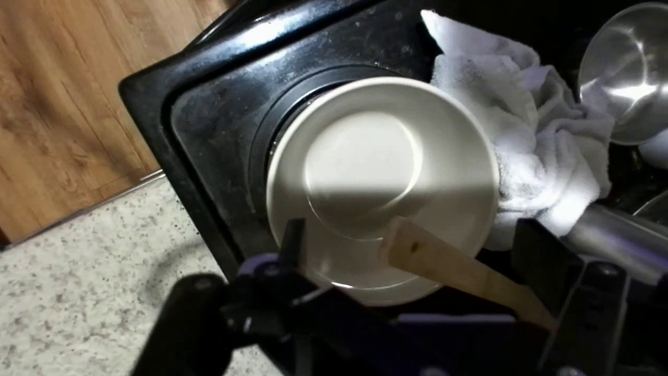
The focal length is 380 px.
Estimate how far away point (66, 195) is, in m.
1.223
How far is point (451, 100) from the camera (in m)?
0.243
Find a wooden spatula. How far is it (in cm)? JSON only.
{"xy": [448, 261], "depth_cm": 22.9}
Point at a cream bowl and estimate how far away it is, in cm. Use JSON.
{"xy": [383, 82], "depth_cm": 23.7}
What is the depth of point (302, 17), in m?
0.305
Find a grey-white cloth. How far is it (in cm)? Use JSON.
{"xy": [521, 141], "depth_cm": 25.3}
